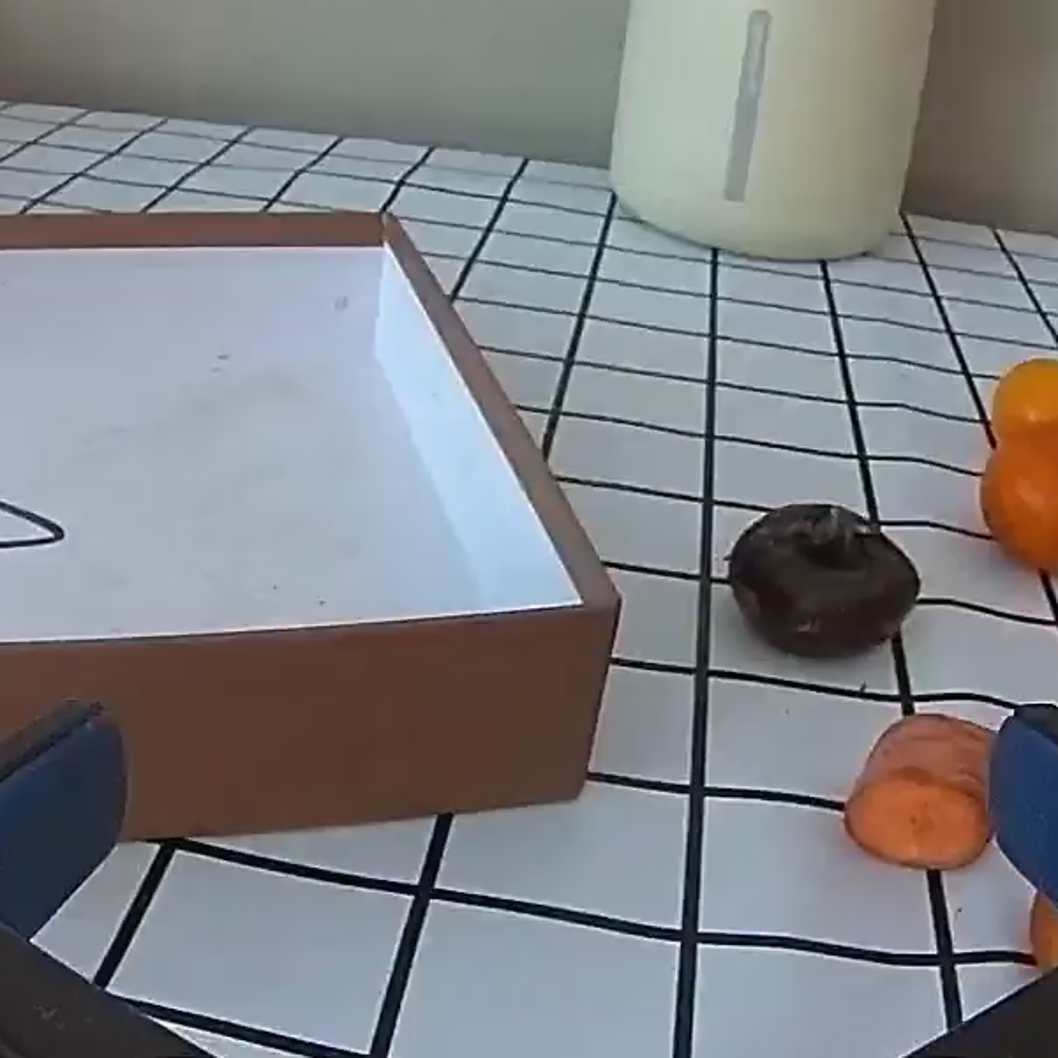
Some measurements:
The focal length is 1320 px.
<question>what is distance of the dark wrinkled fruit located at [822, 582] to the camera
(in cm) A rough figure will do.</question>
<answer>roughly 29 cm</answer>
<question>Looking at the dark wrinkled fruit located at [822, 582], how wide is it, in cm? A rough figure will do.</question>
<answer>roughly 4 cm</answer>
